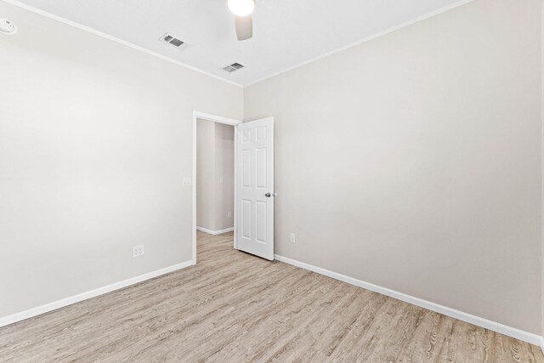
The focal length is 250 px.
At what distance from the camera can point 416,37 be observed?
2.34 meters

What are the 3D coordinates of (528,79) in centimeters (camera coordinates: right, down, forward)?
(191, -76, 184)

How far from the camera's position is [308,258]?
327 cm

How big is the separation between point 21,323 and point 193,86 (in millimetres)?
2987

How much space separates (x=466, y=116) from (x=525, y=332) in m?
1.72

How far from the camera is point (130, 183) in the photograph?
9.21ft

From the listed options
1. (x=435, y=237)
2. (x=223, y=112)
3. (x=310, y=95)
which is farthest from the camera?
(x=223, y=112)

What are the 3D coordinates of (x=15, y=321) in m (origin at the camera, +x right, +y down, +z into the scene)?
(-2.18, 1.19, 2.11)

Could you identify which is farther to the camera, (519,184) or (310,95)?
(310,95)

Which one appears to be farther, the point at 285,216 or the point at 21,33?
the point at 285,216

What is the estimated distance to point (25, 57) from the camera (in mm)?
2150

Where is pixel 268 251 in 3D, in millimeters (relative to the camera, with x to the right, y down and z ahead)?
(-55, 1009, 3592)

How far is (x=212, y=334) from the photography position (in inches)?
77.2

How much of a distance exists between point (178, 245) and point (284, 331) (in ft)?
6.12

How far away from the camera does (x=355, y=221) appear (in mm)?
2803

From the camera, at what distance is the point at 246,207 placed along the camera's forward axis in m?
3.88

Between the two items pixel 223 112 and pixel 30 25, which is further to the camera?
pixel 223 112

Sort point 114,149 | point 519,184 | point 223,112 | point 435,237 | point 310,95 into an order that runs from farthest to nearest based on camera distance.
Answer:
point 223,112, point 310,95, point 114,149, point 435,237, point 519,184

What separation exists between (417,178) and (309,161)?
1.26 metres

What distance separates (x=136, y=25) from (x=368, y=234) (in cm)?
319

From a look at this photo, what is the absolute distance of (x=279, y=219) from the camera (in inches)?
141

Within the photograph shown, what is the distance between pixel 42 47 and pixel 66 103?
0.49 meters

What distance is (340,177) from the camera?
9.57 ft
